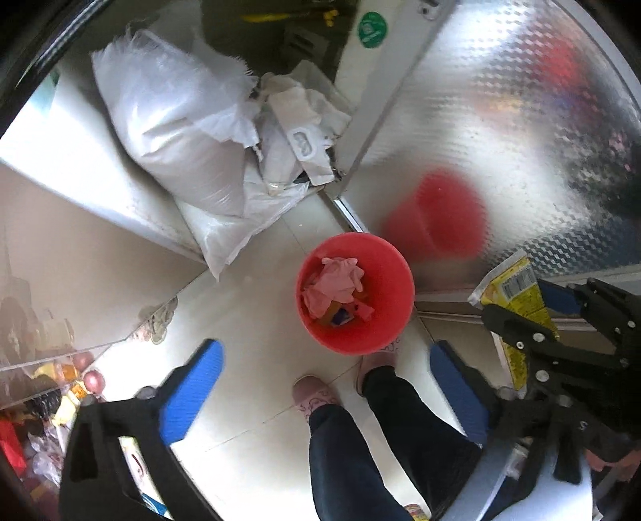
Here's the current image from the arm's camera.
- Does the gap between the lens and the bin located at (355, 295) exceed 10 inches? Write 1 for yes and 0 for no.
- 1
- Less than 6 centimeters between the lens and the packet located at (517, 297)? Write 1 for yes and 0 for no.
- 0
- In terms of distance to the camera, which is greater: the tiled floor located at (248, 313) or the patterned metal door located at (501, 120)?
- The tiled floor sits farther back.
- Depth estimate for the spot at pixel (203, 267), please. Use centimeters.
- It's 51.4 centimeters away.
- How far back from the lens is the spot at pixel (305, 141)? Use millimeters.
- Depth: 413 millimeters.
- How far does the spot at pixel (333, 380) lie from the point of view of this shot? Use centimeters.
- It's 64.7 centimeters away.
